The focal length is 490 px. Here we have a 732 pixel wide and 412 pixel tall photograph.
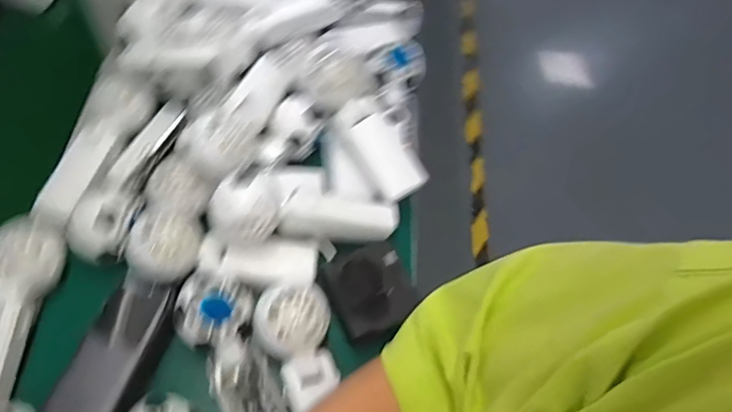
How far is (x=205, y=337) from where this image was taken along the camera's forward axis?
38.8 centimetres

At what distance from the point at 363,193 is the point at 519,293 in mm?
214

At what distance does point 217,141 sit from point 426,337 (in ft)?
0.782

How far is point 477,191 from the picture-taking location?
58.58 inches

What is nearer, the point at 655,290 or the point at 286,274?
the point at 655,290

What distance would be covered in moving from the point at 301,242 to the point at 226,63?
0.673ft

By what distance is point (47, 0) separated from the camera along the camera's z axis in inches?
23.75

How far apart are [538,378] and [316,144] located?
32.3 cm

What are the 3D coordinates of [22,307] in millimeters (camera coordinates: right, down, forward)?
(-290, 86, 378)

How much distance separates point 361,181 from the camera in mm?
493

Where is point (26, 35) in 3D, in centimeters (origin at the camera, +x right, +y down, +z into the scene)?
(-45.1, -22.8, 59.8)

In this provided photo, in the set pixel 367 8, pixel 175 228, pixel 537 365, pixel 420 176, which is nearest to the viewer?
pixel 537 365

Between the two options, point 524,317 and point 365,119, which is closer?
point 524,317

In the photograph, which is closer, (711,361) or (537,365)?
(711,361)

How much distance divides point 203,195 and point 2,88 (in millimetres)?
381

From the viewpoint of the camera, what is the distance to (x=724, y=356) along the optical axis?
0.203 metres

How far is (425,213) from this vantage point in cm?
161.3

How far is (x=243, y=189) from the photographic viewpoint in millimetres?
420

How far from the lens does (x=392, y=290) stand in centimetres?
45.1

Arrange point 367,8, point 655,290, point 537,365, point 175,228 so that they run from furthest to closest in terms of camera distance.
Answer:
1. point 367,8
2. point 175,228
3. point 537,365
4. point 655,290

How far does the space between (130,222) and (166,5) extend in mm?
261

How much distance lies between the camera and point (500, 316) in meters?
0.316

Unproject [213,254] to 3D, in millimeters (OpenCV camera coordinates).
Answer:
(-141, 44, 434)
